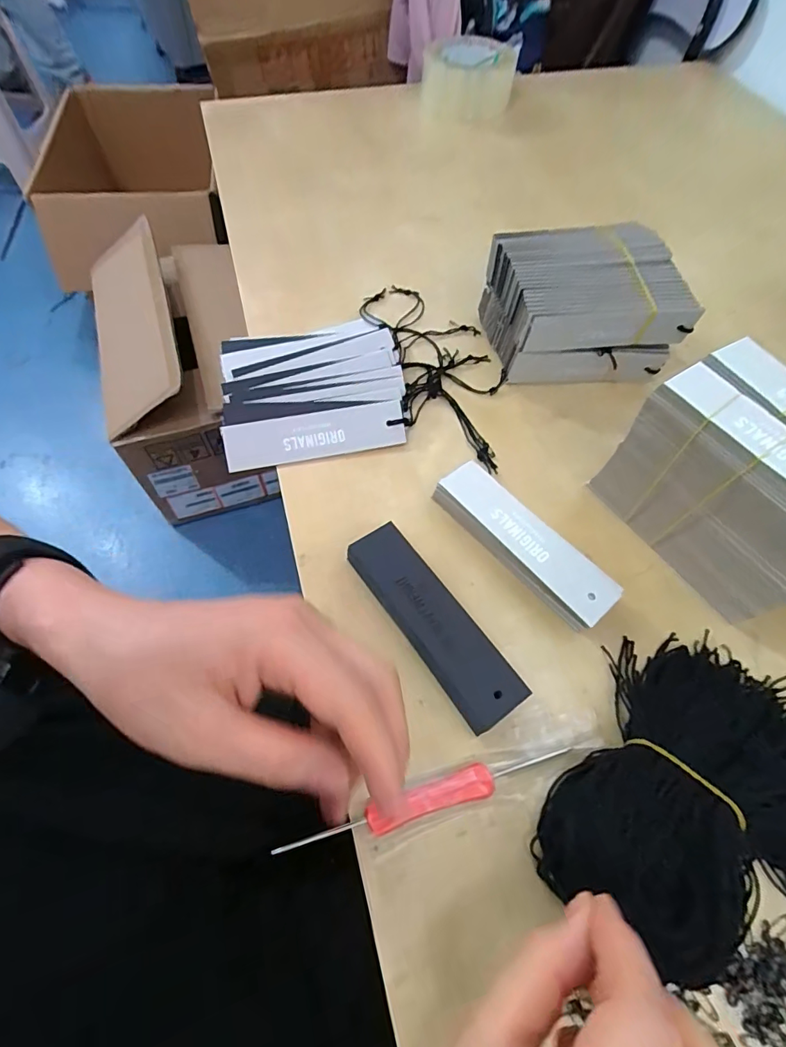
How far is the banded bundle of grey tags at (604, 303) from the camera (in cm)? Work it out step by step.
Opposite edges: (478, 309), (703, 309)
Actual size: about 17.9 cm
Size in pixels = 703 - 478 = 225 px
Focal length: about 480 px
Distance = focal length * actual size / size in pixels = 480 * 17.9 / 225 = 38.2 cm
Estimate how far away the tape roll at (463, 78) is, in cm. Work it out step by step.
Opposite edges: (421, 77), (515, 77)
Actual size: about 11.4 cm
Size in pixels = 515 - 421 = 94 px
Distance = focal length * actual size / size in pixels = 480 * 11.4 / 94 = 58.2 cm
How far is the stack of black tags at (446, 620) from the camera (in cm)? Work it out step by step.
Opposite edges: (371, 533), (506, 716)
Actual size: about 13.3 cm
Size in pixels = sqrt((506 - 371)^2 + (716 - 533)^2) = 227 px
Distance = focal length * actual size / size in pixels = 480 * 13.3 / 227 = 28.1 cm
